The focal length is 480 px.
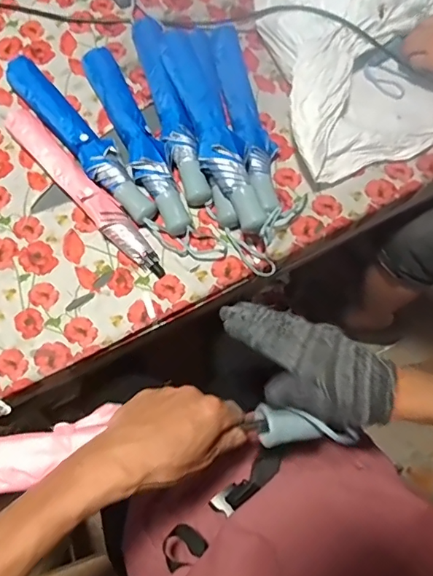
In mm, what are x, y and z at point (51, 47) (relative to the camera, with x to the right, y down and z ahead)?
(-283, -413, 790)

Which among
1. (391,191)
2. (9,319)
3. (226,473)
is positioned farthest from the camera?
(391,191)

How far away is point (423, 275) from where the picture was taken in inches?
35.48

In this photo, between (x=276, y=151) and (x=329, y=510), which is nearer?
(x=329, y=510)

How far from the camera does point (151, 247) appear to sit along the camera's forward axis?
662 millimetres

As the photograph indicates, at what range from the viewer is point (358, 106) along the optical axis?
0.773 m

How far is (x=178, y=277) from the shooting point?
2.184 ft

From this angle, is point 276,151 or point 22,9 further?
point 22,9

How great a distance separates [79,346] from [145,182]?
255 millimetres

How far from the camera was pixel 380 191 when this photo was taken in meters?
0.734

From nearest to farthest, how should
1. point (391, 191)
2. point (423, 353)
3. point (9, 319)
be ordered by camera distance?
1. point (9, 319)
2. point (391, 191)
3. point (423, 353)

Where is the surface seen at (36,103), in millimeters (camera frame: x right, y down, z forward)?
(-279, -286, 711)

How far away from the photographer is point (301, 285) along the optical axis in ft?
4.685

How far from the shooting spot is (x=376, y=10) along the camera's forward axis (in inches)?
29.77

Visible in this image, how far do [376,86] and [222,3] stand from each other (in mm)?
312

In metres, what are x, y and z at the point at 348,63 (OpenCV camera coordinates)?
(0.204, -0.349, 0.748)

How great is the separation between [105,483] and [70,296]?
14.44 inches

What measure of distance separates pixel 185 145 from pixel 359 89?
313 millimetres

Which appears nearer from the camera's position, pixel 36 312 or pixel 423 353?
pixel 36 312

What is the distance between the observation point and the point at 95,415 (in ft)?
1.343

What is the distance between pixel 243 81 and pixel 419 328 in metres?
0.897

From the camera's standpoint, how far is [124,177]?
0.673m

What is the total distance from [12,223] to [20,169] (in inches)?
3.68
